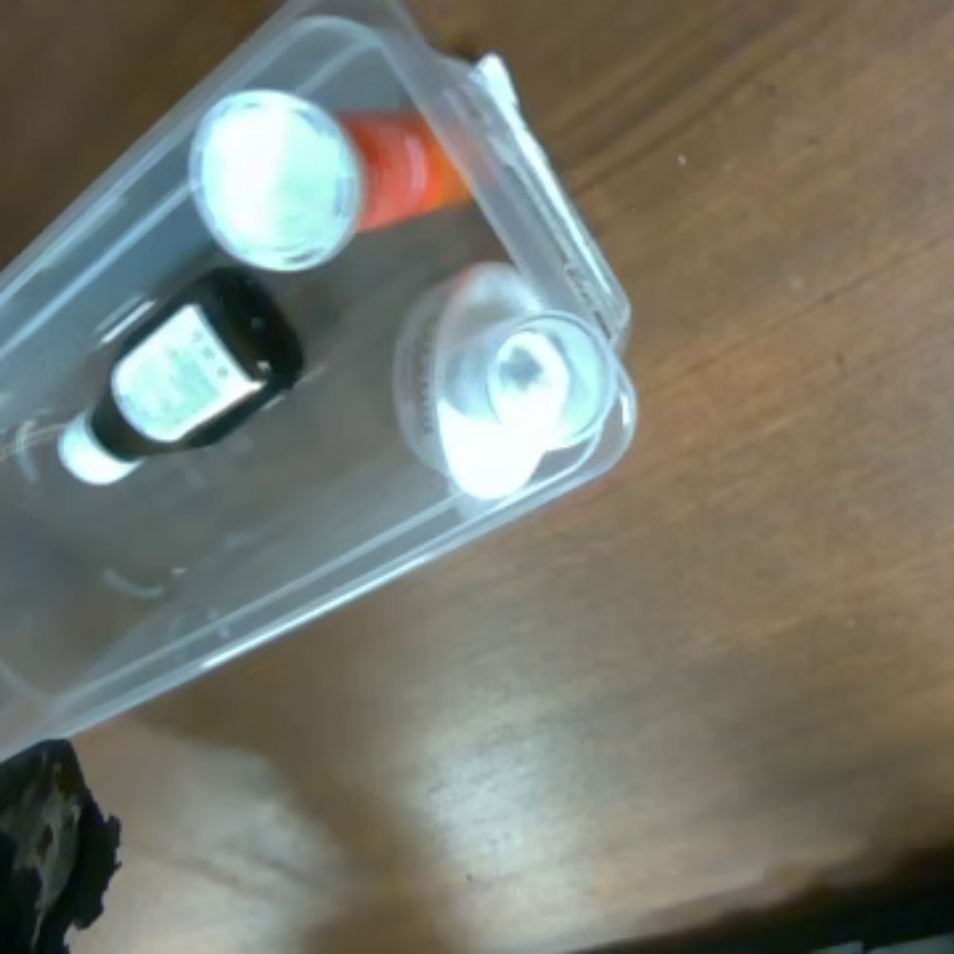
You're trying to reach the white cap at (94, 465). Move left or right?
left
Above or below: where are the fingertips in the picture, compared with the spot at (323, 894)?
above
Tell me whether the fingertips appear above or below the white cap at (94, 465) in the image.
below
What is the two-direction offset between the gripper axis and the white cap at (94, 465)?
0.172 m left and 0.074 m down
